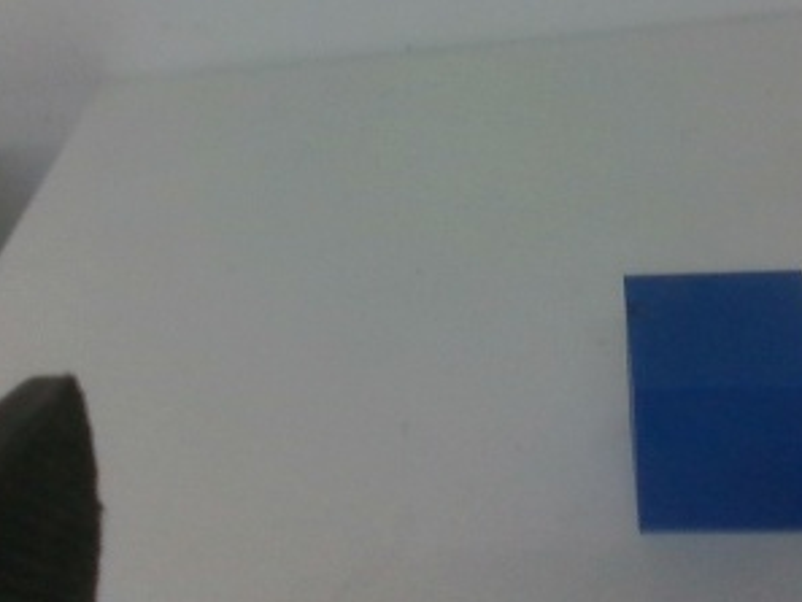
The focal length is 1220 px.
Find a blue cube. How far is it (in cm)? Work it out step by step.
Position in the image: (730, 400)
Edge pixels: (727, 272), (737, 529)
Size in the image = √((737 − 727)² + (529 − 272)²) = 257 px
Physical size ≈ 6.9 cm
Distance = focal length × physical size / size in the image = 1220 × 6.9 / 257 = 32.8 cm
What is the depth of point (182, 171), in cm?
56.8
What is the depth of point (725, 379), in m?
0.307
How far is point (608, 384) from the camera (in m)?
0.395
